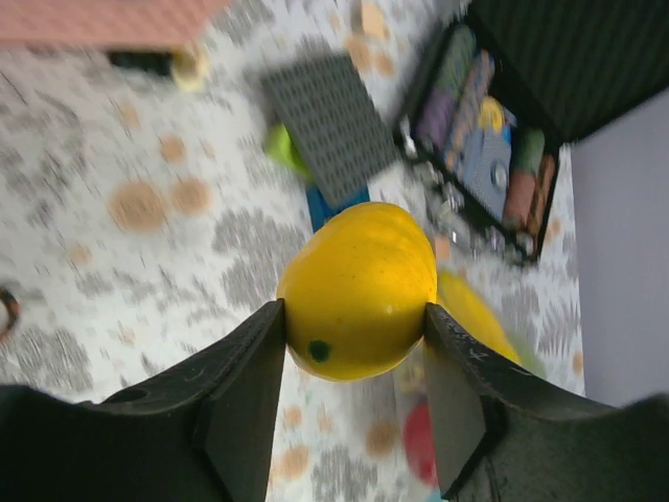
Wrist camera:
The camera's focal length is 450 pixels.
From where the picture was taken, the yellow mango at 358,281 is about 13.0 centimeters away.
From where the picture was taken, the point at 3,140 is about 29.6 centimeters away.
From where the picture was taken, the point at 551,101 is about 63.9 centimeters away.
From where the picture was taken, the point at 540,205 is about 62.8 centimeters away.
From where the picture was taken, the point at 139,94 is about 34.8 centimeters away.
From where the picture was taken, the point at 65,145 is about 31.6 centimeters away.
